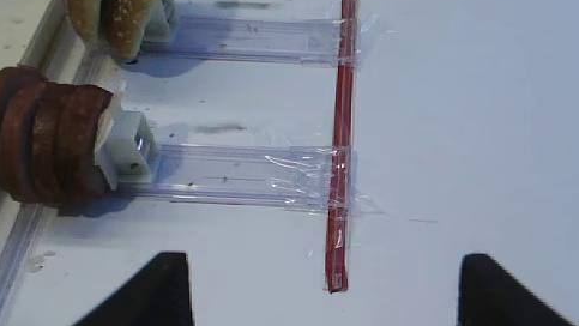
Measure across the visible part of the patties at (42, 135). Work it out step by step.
Real size: about 6.4 cm
Edge pixels: (37, 204), (47, 79)
Apparent size = sqrt((47 - 37)^2 + (204 - 79)^2) = 125 px
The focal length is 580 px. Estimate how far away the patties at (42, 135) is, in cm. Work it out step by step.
Depth = focal length * real size / apparent size = 580 * 6.4 / 125 = 29.7 cm
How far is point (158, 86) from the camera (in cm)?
37.5
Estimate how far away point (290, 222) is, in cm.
31.8
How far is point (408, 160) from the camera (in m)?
0.342
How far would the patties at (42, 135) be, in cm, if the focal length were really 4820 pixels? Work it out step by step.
Depth = focal length * real size / apparent size = 4820 * 6.4 / 125 = 246.8 cm
